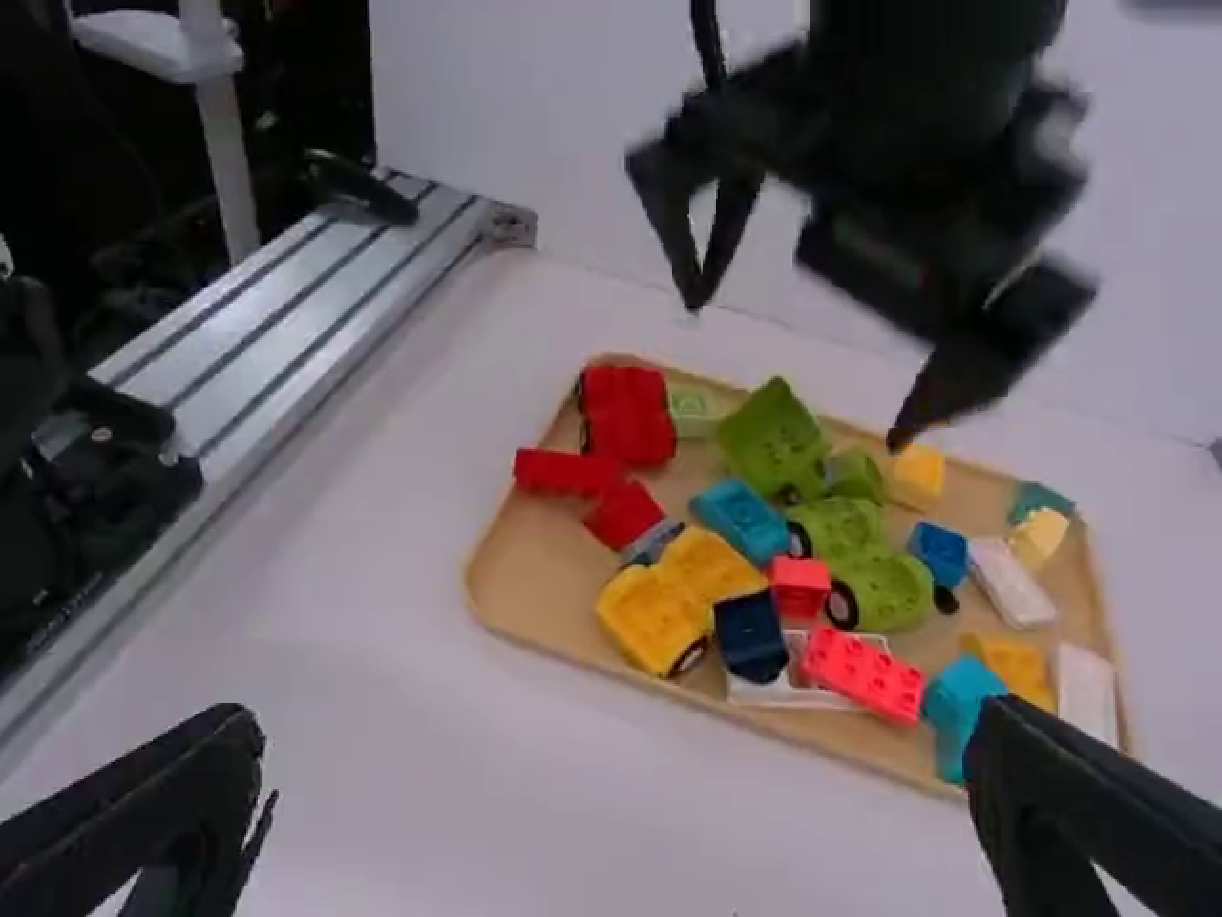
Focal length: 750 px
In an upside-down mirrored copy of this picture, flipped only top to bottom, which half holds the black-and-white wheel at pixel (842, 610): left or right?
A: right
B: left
A
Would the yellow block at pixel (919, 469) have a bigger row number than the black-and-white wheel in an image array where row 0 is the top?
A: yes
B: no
B
